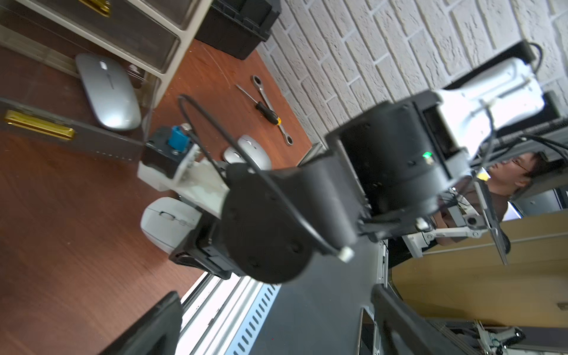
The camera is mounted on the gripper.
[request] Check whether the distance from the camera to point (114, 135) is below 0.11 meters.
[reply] nope
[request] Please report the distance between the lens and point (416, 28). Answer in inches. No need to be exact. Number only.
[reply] 21
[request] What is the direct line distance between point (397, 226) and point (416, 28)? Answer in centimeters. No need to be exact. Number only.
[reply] 62
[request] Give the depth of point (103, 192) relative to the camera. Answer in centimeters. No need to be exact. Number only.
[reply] 27
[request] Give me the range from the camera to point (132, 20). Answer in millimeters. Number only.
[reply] 227
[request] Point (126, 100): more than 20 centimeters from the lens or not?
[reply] yep
